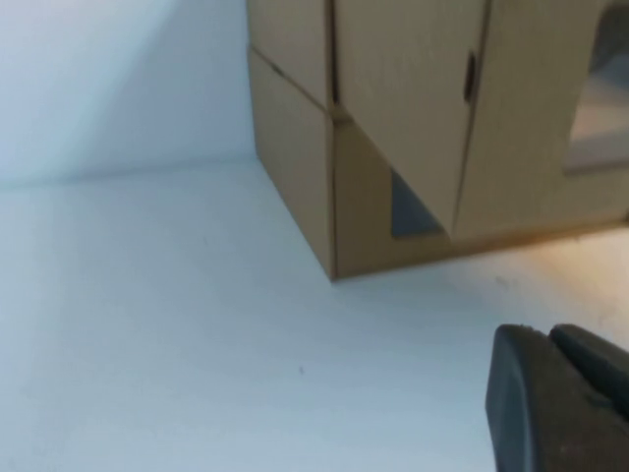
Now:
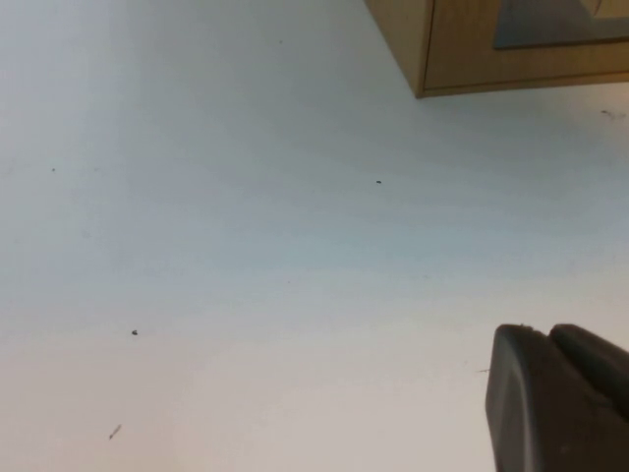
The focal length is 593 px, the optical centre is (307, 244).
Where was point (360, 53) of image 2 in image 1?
[278, 241]
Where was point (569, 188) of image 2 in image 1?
[474, 358]
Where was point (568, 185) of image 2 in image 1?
[473, 356]
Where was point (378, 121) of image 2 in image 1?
[298, 306]
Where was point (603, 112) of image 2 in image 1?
[497, 281]
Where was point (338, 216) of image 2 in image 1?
[265, 410]
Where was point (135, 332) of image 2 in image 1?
out of view
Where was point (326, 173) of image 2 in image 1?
[252, 365]
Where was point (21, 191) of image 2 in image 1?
out of view
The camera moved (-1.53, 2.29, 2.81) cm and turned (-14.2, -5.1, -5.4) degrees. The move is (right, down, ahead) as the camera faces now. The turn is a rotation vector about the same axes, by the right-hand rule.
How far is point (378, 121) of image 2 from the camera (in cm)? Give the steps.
Match in image 1: (298, 306)
Lens distortion: small
Corrected for the turn = (298, 306) rotated by (14.2, 5.1, 5.4) degrees = (352, 160)
Shift in y = 160 - 121 = 39 px
Pixels from centre = 160 - 244 = -84 px
Depth = (focal length · move down - pixels from centre · move ahead) / shift = (593 · 2.29 - (-84) · 2.81) / 39 = (1357.97 - (-236.04)) / 39 = 1594.01 / 39 = 40.9 cm
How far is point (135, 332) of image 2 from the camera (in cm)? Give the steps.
Match in image 1: out of view, so can't triangulate
Depth by eye ≈ 27.3 cm
